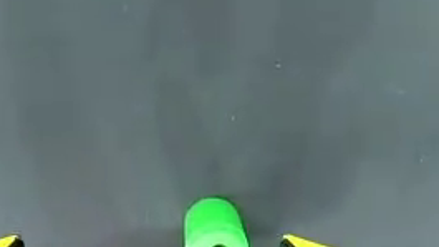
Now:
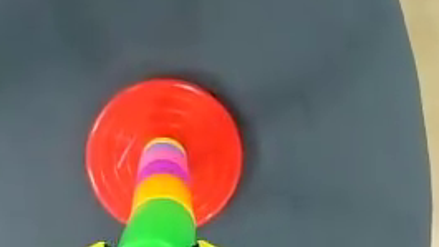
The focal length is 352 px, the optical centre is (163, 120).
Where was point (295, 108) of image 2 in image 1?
out of view
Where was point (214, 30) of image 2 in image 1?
[327, 188]
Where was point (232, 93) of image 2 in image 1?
out of view
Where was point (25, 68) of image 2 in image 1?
out of view
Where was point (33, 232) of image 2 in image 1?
out of view
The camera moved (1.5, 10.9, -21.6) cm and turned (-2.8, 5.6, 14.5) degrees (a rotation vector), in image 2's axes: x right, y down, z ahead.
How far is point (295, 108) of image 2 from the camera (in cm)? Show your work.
In image 1: out of view, so can't triangulate
Depth by eye ≈ 39.1 cm
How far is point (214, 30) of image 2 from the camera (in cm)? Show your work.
In image 1: (327, 188)
Lens distortion: too large to triangulate
Depth by eye ≈ 39.0 cm
